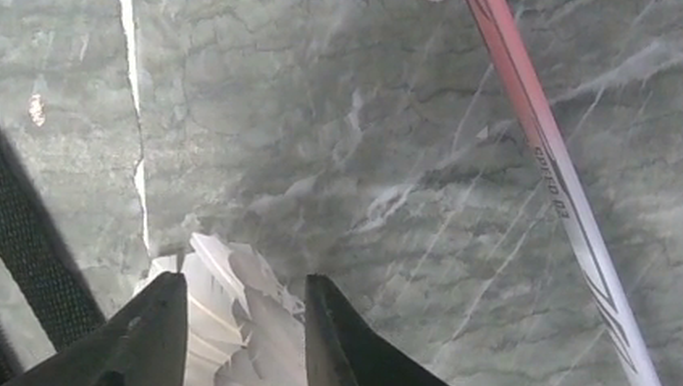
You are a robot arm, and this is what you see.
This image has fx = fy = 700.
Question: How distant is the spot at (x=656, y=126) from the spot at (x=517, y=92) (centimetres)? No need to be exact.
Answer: About 3 centimetres.

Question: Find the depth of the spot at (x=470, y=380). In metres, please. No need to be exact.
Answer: About 0.20 metres.

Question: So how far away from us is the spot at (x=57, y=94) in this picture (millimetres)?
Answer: About 166 millimetres.

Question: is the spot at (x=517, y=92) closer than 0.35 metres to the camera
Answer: Yes.

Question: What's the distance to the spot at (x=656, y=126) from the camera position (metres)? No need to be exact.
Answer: About 0.17 metres.

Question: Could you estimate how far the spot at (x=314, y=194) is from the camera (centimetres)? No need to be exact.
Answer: About 18 centimetres.

